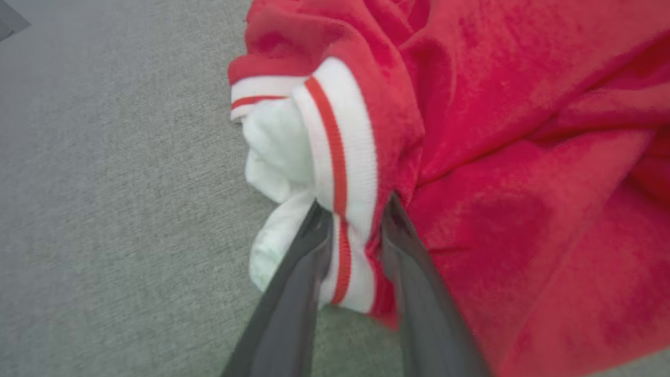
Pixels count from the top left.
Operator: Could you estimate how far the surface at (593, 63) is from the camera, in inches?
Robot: Approximately 3.3 inches
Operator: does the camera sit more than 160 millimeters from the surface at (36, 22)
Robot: Yes
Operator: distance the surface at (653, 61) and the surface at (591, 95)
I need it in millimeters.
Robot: Approximately 28 millimeters
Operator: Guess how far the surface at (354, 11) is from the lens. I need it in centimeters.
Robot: Approximately 9.5 centimeters
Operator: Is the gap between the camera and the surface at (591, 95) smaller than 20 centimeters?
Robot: Yes
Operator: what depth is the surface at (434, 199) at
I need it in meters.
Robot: Approximately 0.098 meters
